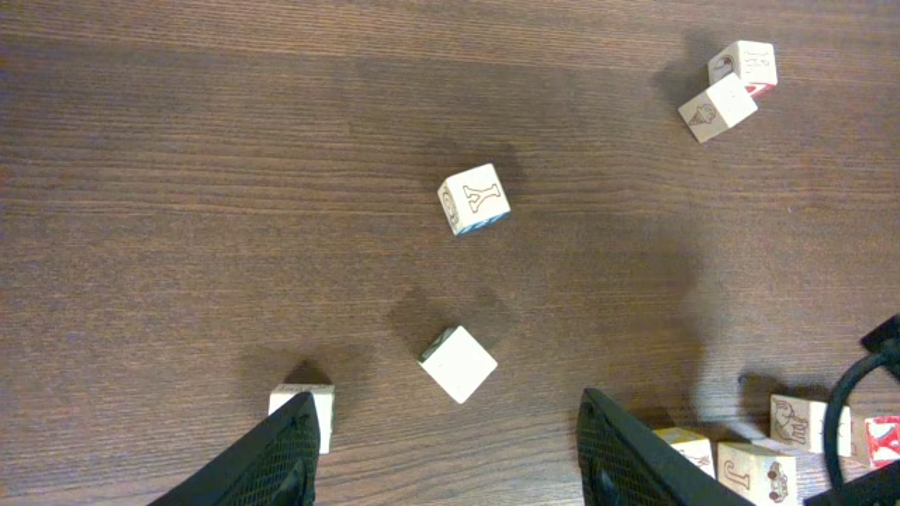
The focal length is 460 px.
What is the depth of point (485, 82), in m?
0.309
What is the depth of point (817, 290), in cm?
33.4
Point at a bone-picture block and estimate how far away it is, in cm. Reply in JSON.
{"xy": [757, 471], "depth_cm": 27.9}
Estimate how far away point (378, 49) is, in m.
0.299
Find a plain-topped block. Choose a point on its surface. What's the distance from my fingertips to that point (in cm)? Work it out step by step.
Where the fingertips would meet: at (446, 415), depth ≈ 9.5 cm
Plain-topped block: at (720, 107), depth ≈ 30.4 cm
Ahead = object depth - fingertip depth = 30.4 - 9.5 = 20.9 cm
Right of the fingertips ≈ 18.2 cm
Down from the fingertips ≈ -13.2 cm
Straight-line distance = sqrt(ahead^2 + right^2 + down^2) = sqrt(20.9^2 + 18.2^2 + (-13.2)^2) = 30.7 cm
